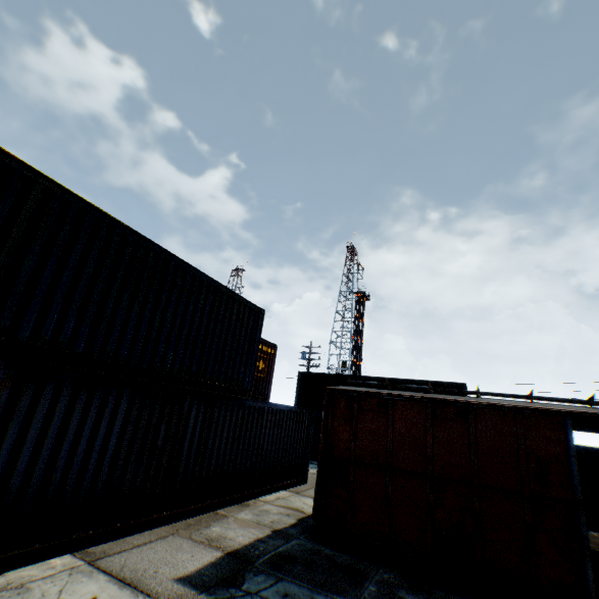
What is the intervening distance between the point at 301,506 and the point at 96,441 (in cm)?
700

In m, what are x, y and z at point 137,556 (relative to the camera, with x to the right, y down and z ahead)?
(-2.91, 4.65, 5.79)

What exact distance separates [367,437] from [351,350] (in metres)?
50.9

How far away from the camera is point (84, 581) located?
191 inches

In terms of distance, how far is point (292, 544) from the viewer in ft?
24.0

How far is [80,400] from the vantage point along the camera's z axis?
231 inches

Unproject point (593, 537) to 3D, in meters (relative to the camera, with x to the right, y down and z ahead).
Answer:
(8.64, 7.06, 9.74)

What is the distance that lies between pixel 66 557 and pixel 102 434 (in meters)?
1.93

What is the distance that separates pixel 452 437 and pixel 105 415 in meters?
7.25

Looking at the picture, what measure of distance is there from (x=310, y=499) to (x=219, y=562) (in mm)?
6123

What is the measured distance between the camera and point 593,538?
9.62 metres

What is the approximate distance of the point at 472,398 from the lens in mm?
8010

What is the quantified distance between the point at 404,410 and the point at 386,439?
2.63 feet

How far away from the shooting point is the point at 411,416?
7.72 metres

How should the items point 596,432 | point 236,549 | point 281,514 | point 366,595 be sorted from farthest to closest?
point 596,432 > point 281,514 > point 236,549 > point 366,595

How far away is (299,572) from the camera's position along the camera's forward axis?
605cm

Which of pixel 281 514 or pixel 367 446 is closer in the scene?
pixel 367 446

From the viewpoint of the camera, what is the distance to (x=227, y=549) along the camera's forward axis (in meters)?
6.59

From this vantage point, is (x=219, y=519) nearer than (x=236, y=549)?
No

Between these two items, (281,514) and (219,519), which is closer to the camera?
(219,519)

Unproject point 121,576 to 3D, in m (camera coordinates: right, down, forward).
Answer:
(-2.82, 4.42, 5.12)

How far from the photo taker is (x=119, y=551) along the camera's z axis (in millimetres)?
5885

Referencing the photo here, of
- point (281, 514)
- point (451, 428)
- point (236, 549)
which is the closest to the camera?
point (236, 549)
